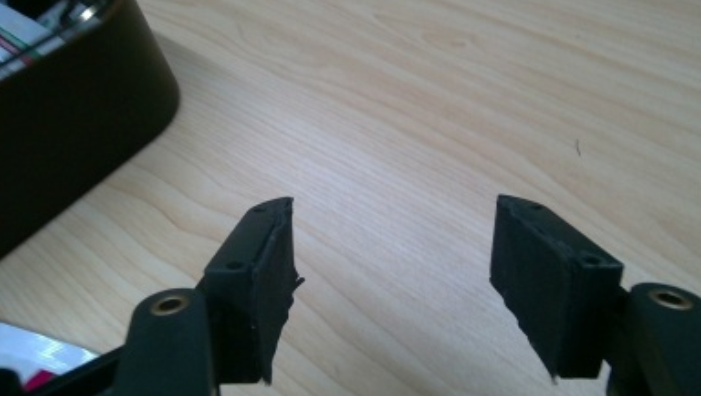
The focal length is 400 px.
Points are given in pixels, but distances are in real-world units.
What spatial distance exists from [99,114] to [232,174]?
0.209 ft

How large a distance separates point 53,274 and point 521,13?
305 millimetres

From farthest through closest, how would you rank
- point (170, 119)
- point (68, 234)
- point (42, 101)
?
1. point (170, 119)
2. point (68, 234)
3. point (42, 101)

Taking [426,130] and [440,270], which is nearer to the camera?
[440,270]

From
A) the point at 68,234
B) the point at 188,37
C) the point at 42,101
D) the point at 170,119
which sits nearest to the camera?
the point at 42,101

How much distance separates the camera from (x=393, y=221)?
18.0cm

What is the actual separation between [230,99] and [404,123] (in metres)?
0.100

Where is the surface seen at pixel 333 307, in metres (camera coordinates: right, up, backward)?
(-0.007, -0.044, -0.159)

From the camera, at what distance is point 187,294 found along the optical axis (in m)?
0.069

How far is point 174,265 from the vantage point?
172mm

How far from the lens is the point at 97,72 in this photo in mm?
173

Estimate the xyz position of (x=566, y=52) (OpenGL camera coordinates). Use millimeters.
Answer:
(134, 91, -241)

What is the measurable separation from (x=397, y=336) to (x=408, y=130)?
0.351 ft

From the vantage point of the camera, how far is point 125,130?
19.7 cm

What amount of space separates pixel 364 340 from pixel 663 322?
0.108m

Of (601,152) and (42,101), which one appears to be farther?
(601,152)

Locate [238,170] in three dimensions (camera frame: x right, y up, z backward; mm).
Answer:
(-56, 14, -200)

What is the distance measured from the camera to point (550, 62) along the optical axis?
0.774ft

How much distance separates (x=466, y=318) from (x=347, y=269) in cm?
5.1

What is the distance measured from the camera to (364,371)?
0.145 metres

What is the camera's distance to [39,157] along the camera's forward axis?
0.169 m

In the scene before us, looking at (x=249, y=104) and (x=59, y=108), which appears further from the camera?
(x=249, y=104)

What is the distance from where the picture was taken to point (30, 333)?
0.159 meters
